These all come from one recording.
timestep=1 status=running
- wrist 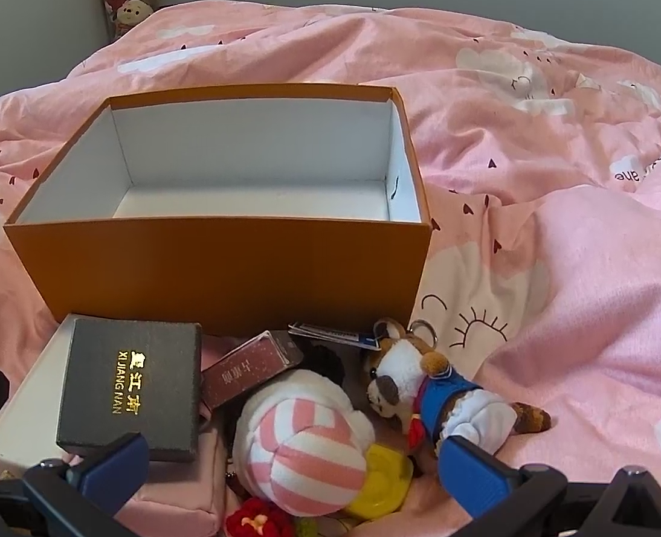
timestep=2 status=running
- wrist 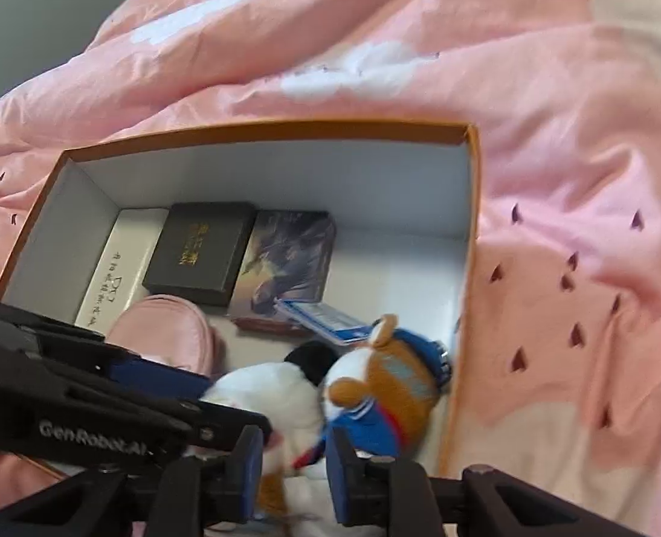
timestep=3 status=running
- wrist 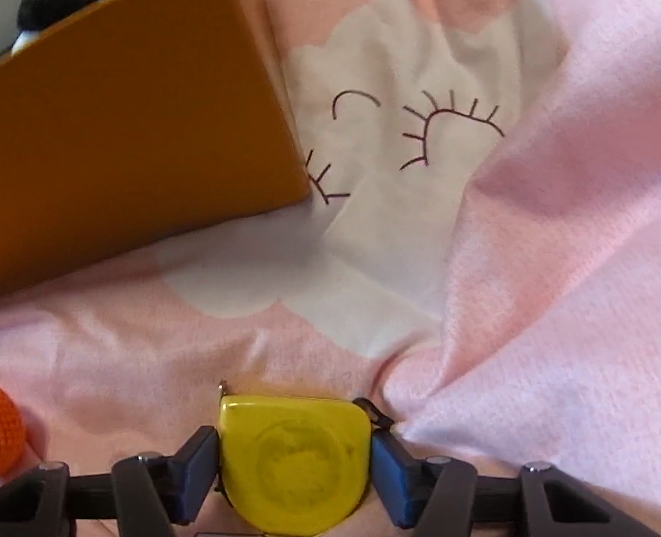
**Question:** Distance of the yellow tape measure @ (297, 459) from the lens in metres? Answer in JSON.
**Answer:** {"value_m": 0.122}

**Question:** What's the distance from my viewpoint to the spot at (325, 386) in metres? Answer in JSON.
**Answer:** {"value_m": 0.159}

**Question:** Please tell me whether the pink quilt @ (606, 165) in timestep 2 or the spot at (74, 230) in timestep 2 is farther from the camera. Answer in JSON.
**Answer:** {"value": "spot at (74, 230) in timestep 2"}

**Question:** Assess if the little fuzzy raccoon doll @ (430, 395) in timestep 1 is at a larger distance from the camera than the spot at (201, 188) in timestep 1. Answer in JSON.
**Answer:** {"value": false}

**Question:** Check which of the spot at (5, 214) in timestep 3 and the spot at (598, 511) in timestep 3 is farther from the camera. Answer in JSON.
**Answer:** {"value": "spot at (5, 214) in timestep 3"}

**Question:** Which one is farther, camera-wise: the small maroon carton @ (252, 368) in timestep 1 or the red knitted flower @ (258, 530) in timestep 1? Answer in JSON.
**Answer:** {"value": "small maroon carton"}

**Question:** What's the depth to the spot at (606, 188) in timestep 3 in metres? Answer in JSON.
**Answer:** {"value_m": 0.133}

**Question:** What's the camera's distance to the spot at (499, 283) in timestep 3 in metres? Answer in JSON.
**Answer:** {"value_m": 0.146}

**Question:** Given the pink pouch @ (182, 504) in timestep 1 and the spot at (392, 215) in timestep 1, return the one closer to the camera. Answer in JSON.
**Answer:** {"value": "pink pouch @ (182, 504) in timestep 1"}

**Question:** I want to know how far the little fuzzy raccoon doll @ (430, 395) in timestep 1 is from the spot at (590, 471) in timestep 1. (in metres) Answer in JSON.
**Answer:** {"value_m": 0.106}

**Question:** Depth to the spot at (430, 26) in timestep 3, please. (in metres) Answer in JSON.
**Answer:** {"value_m": 0.201}

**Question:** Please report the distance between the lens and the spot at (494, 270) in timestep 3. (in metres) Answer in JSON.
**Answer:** {"value_m": 0.148}

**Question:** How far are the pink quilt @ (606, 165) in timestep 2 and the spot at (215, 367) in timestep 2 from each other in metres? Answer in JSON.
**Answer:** {"value_m": 0.310}

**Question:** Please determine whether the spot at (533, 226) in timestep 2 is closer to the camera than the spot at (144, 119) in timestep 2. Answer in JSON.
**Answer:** {"value": true}

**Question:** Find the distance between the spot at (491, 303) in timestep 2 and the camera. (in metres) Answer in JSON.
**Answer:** {"value_m": 0.276}

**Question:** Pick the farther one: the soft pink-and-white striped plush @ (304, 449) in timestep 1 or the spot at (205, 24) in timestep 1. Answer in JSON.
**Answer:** {"value": "spot at (205, 24) in timestep 1"}

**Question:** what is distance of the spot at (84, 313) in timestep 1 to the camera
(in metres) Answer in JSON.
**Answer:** {"value_m": 0.330}

